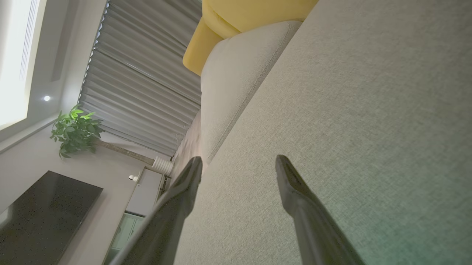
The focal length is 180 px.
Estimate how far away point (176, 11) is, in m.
2.95
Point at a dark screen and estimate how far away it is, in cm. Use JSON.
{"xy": [40, 217], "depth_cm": 189.7}
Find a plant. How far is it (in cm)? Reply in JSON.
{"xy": [74, 131], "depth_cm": 274.5}
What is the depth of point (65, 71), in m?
3.08
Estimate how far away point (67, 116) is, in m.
2.83
